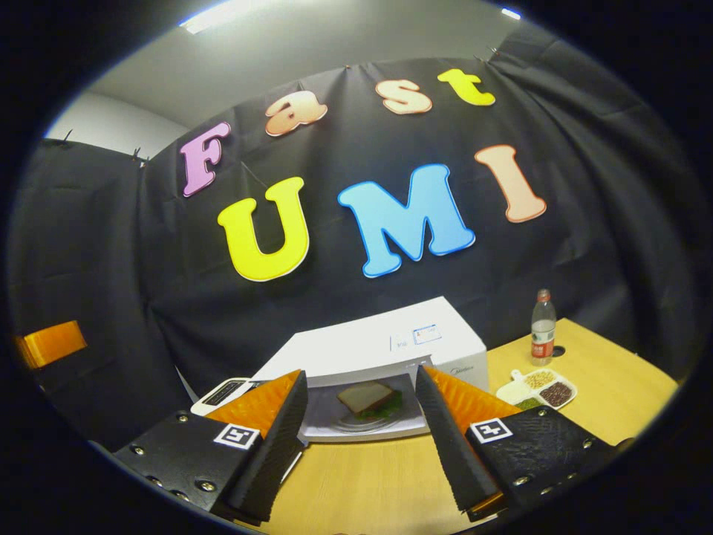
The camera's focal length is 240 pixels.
depth at the open microwave at (391, 343)	40.3 cm
the sandwich at (365, 398) distance to camera	44.4 cm
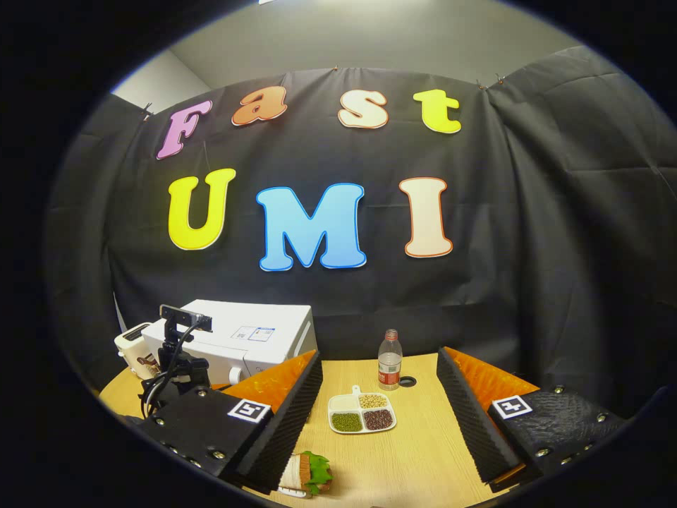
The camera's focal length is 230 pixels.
depth at the microwave at (240, 343)	40.4 cm
the tray at (362, 414) distance to camera	41.2 cm
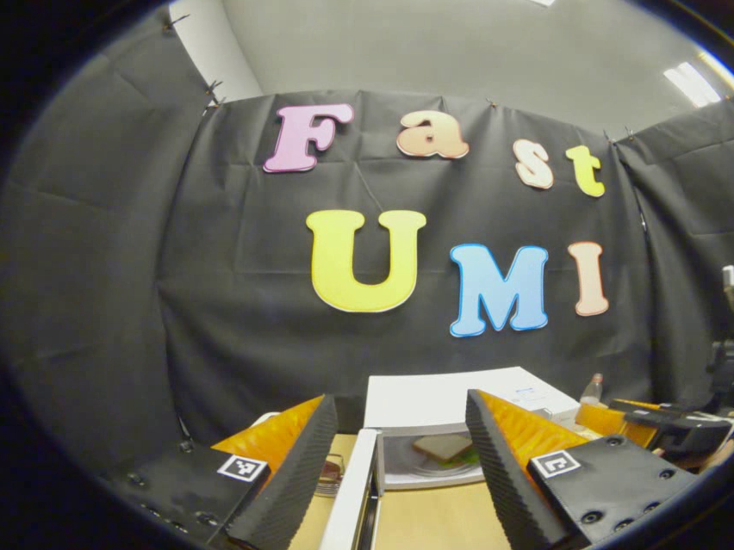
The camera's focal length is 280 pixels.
depth at pixel (250, 241)	77.9 cm
pixel (220, 267) distance to camera	75.6 cm
